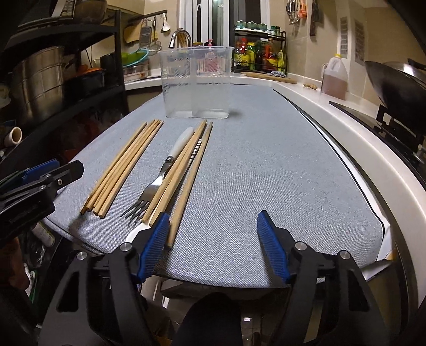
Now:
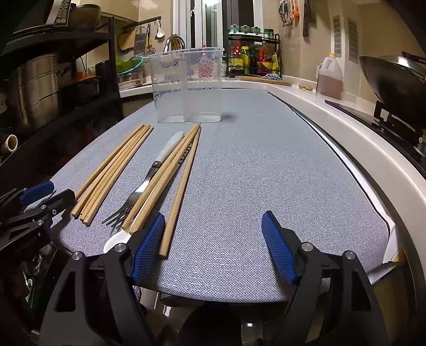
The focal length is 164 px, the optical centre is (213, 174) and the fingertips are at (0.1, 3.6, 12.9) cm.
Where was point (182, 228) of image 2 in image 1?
[198, 221]
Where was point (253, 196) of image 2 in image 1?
[261, 192]
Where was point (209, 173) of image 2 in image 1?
[220, 169]
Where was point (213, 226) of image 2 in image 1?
[226, 219]
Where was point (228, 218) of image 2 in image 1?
[239, 212]
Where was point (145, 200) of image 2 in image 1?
[162, 194]
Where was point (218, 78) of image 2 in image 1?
[226, 74]
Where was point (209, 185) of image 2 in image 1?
[221, 181]
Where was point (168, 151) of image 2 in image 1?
[180, 147]
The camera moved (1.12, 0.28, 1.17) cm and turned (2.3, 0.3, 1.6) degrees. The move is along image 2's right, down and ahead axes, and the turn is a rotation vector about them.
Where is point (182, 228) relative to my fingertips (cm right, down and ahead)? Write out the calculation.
Same point in image 1: (198, 221)
Lens distortion: small
With the camera's turn undone = (198, 221) rotated by (-2.3, -0.3, -1.6) degrees = (198, 229)
Shift in x = 198 − 182 = 16 px
Pixels from centre = 198 − 213 = -15 px
Depth = (focal length × move right − pixels from centre × move ahead) / shift = (164 × 1.12 − (-15) × 1.17) / 16 = (183.68 − (-17.55)) / 16 = 201.23 / 16 = 12.6 cm
Right of the camera ≈ -2.5 cm
Down from the camera ≈ 4.4 cm
Offset = (right, down, depth) − fingertips = (-2.5, 4.4, 12.6) − (0.1, 3.6, 12.9) = (-2.6, 0.8, -0.3) cm
Between the fingers? maybe
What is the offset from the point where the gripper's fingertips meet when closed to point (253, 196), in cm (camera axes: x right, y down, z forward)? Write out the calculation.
Same point in image 1: (261, 192)
Lens distortion: small
With the camera's turn undone = (261, 192) rotated by (-2.3, -0.3, -1.6) degrees = (261, 197)
Shift in x = 261 − 253 = 8 px, too small to triangulate
Depth by eye ≈ 14.7 cm
Right of the camera ≈ 3.7 cm
Down from the camera ≈ 2.1 cm
Offset = (right, down, depth) − fingertips = (3.7, 2.1, 14.7) − (0.1, 3.6, 12.9) = (3.6, -1.5, 1.8) cm
Between the fingers? no
